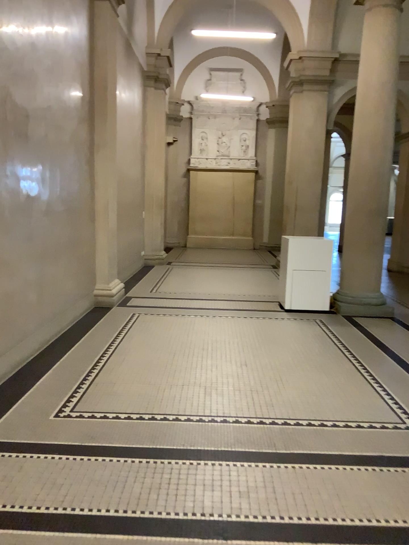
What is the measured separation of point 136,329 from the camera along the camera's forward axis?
16.2 ft

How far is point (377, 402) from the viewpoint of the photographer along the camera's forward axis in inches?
130

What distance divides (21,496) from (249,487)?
1.11m

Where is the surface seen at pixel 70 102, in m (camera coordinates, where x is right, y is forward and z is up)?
(-1.42, 4.73, 1.77)

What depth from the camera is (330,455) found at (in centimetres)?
258

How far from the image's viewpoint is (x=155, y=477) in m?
2.32

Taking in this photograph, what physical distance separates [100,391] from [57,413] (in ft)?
1.33

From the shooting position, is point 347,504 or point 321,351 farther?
point 321,351

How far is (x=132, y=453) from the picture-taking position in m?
2.53

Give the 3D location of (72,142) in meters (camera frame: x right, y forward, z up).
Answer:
(-1.45, 4.90, 1.40)

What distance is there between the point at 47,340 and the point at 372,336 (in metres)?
3.44

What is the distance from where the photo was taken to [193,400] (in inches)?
128

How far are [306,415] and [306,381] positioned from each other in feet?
2.07

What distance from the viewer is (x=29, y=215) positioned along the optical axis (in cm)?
389

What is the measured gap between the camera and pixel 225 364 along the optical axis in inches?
157

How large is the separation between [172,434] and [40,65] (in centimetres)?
331

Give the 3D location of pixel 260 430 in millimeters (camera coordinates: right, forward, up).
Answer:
(344, 2836, -1004)

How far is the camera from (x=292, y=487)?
7.48ft

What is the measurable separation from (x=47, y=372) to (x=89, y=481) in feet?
5.30
